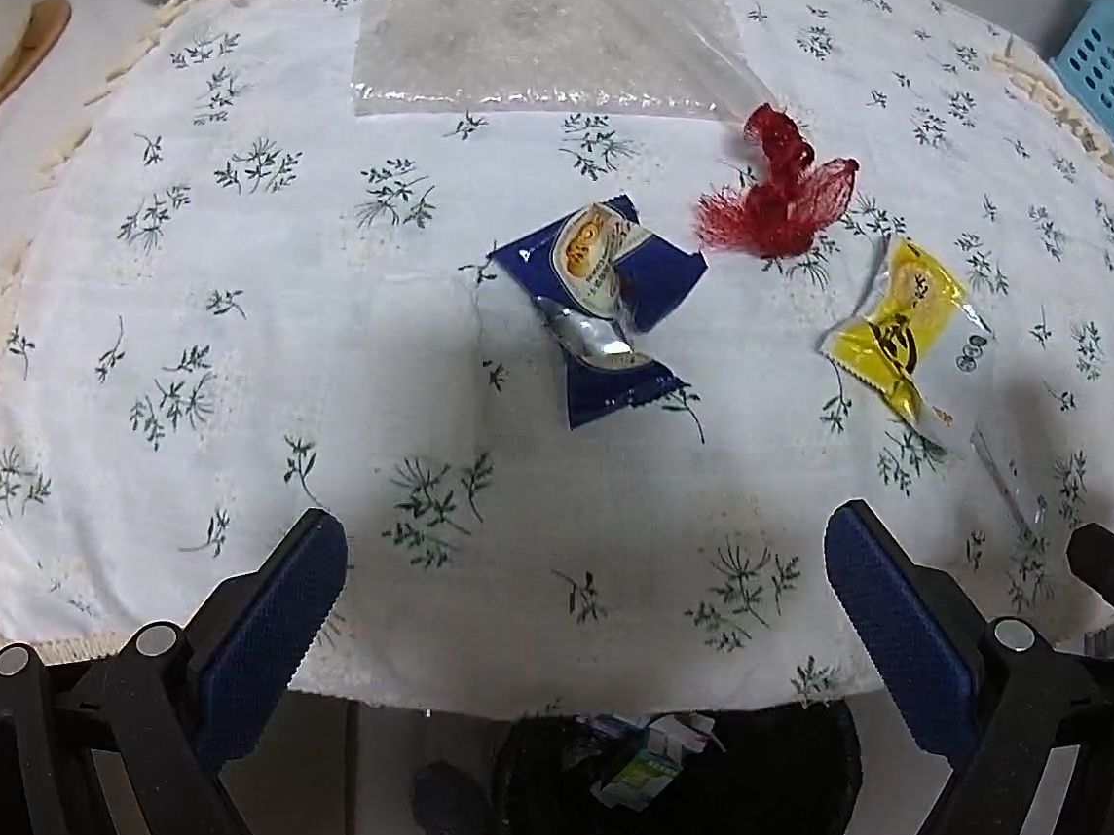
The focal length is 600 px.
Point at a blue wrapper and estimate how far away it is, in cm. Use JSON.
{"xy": [596, 272], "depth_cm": 23.9}
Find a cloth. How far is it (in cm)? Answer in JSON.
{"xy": [266, 316], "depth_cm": 22.2}
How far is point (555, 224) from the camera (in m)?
0.239
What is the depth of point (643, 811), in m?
0.493
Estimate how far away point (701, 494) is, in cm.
21.5
